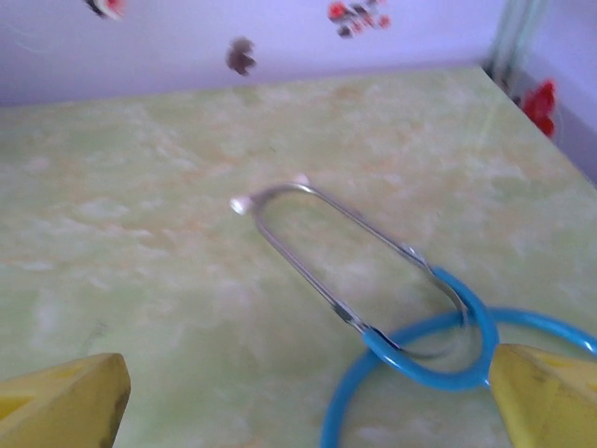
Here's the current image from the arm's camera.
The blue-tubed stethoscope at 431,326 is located 13 centimetres from the end effector's fingertips.
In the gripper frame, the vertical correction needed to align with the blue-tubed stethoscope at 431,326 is 6 centimetres down.
